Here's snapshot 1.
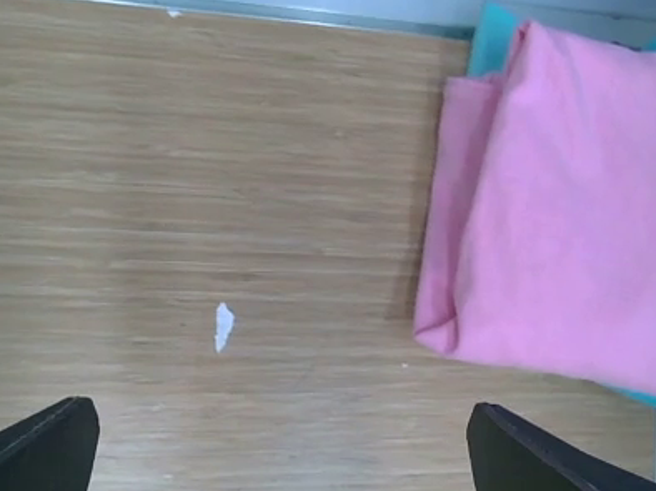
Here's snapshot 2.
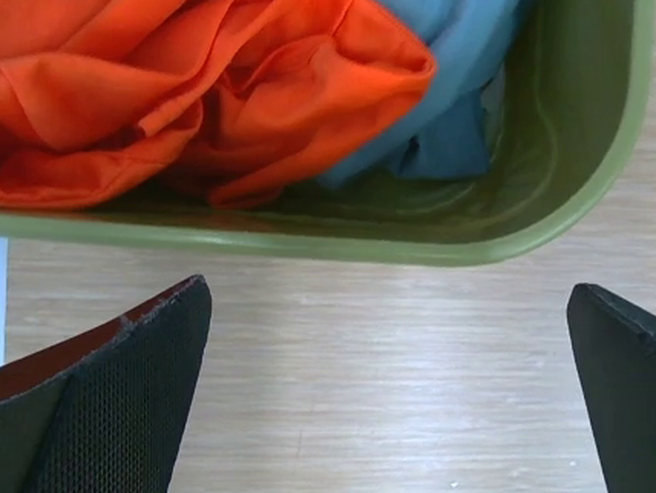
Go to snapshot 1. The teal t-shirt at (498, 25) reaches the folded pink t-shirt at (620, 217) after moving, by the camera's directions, 5 centimetres to the right, 13 centimetres down and 6 centimetres back.
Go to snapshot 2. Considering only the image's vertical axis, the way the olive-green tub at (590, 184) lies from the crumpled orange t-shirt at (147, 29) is down.
